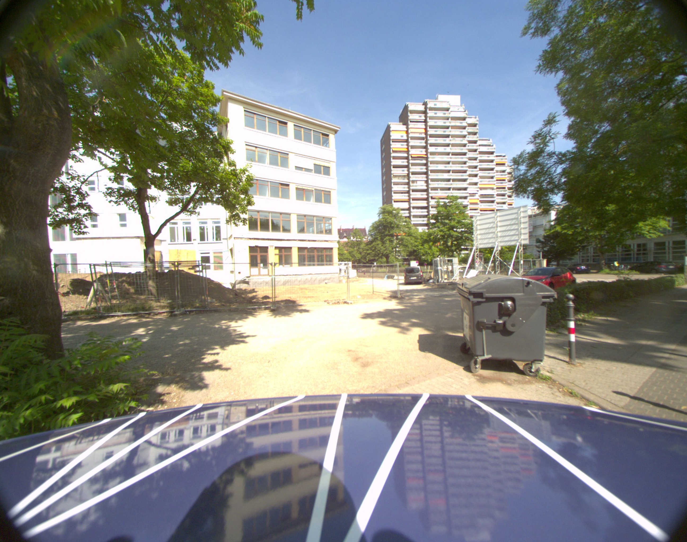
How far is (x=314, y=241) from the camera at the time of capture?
31845 mm

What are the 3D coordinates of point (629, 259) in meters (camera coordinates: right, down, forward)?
(44.42, -2.25, 37.72)

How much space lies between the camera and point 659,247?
114 feet

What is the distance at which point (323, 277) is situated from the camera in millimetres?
32280

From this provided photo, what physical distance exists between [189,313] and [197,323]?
1415 millimetres

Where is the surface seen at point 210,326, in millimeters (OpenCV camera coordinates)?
(-4445, 1741, 7969)

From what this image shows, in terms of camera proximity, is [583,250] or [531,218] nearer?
[583,250]

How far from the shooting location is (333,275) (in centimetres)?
3321

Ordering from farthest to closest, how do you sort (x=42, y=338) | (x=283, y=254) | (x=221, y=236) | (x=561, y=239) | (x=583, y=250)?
(x=583, y=250) → (x=561, y=239) → (x=221, y=236) → (x=283, y=254) → (x=42, y=338)

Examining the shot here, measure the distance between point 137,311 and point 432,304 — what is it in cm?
1258

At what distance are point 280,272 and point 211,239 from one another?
35.9ft

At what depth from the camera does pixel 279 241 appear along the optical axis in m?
29.4

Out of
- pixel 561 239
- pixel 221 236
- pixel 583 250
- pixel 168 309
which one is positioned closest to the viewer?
pixel 168 309

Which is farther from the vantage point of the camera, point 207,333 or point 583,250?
point 583,250

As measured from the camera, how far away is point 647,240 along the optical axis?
3464cm

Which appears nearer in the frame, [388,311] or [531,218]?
[388,311]

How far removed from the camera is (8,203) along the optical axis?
91.8 inches

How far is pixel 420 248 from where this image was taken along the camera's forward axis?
5647 cm

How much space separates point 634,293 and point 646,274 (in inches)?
1146

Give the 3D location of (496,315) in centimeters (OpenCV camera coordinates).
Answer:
(207, 57, 329)

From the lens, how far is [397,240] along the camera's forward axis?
44.6 m

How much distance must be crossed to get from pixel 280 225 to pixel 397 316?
98.4ft

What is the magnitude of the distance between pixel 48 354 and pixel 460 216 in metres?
34.8
